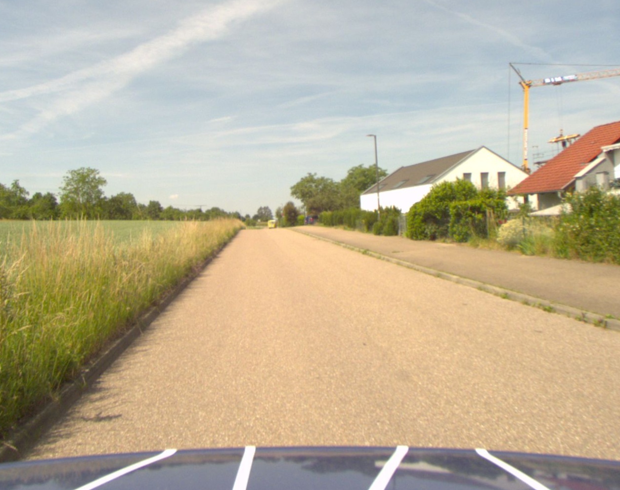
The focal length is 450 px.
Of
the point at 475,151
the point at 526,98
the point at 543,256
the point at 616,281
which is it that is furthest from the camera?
the point at 526,98

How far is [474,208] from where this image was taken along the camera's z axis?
60.4ft

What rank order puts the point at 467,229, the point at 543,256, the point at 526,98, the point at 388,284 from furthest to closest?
1. the point at 526,98
2. the point at 467,229
3. the point at 543,256
4. the point at 388,284

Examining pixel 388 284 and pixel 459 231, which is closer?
pixel 388 284

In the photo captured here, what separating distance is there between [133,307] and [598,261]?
1055 cm

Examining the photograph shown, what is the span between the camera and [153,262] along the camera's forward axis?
8721 millimetres

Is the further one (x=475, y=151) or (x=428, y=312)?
(x=475, y=151)

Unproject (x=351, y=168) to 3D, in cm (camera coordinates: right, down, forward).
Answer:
(588, -1193, 7103)

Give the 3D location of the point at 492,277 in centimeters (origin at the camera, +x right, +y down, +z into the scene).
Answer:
(400, 71, 1087)

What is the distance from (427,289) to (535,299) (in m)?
2.33

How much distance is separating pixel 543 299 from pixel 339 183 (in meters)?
63.7

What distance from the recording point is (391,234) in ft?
86.1

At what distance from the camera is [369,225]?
30.6 metres

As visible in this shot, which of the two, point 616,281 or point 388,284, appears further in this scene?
point 388,284

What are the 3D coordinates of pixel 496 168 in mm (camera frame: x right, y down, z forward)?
(14773, -6246, 38612)

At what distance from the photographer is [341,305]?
8.55 metres

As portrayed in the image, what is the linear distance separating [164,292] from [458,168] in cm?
3329

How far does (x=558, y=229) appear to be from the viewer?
12982mm

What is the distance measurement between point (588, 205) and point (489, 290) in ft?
15.3

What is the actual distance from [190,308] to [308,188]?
57037mm

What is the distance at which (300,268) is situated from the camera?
14.6 m

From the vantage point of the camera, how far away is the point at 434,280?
11475 mm

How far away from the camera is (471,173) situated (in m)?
38.0
